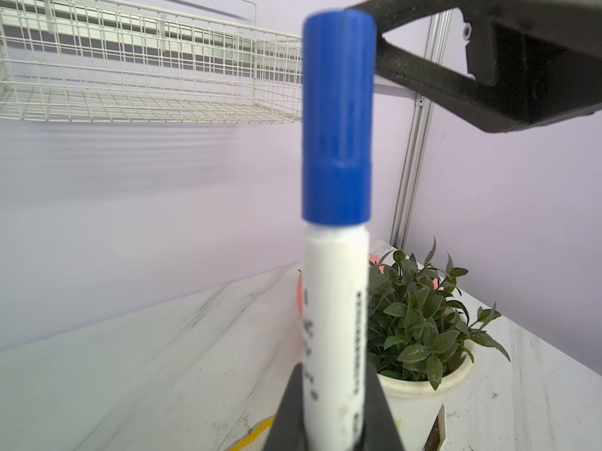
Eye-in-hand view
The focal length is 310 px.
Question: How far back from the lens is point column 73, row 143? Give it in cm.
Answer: 40.3

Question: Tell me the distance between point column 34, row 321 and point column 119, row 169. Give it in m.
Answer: 0.216

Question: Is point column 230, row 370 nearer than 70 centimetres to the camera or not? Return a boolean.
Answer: true

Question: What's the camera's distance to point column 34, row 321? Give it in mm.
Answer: 455

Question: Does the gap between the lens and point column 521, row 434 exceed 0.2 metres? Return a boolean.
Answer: true

